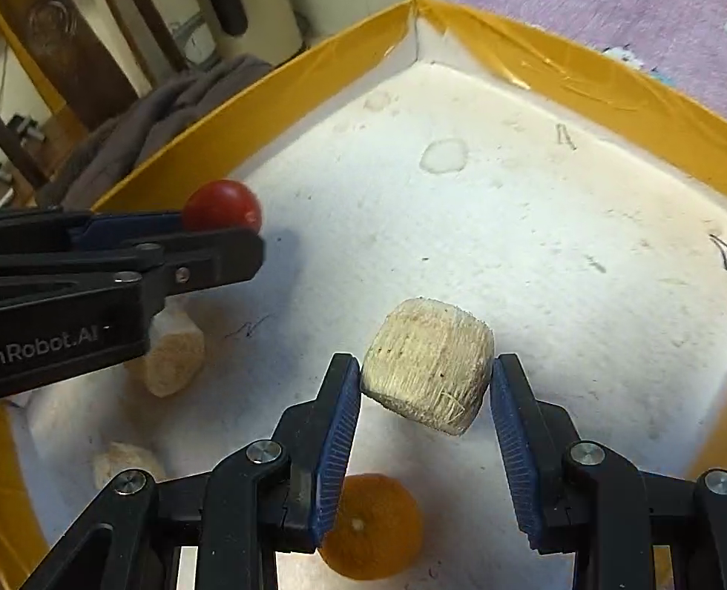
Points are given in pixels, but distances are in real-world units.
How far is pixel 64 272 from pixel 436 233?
5.33 inches

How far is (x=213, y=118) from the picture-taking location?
18.8 centimetres

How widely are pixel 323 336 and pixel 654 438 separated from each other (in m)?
0.123

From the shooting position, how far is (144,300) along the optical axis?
3.70 inches

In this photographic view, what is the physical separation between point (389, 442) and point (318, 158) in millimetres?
138

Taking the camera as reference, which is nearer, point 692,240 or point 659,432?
point 659,432

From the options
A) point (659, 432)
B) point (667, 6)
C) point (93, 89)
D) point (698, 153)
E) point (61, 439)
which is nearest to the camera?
point (659, 432)

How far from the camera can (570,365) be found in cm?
14.2

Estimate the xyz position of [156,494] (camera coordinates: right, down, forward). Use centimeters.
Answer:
(-4.0, 3.8, 7.4)

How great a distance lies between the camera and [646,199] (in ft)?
0.540

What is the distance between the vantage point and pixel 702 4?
23.0 cm

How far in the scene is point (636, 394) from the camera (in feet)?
0.429

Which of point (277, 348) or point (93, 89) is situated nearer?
point (277, 348)

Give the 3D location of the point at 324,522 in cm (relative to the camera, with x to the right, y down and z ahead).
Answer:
(-0.8, 4.1, 7.5)

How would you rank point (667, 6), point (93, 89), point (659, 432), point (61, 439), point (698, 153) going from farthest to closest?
point (93, 89) → point (667, 6) → point (61, 439) → point (698, 153) → point (659, 432)

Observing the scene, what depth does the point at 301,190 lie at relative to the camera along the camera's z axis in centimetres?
20.7

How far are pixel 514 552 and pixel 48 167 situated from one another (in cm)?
165.4

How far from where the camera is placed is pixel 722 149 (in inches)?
5.33

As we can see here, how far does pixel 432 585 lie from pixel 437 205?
0.477 ft

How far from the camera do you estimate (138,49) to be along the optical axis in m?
1.429

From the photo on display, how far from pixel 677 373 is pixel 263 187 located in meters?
0.195

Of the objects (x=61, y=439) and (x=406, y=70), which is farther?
(x=406, y=70)

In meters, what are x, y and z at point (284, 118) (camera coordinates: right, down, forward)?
(-0.041, -0.086, 0.212)
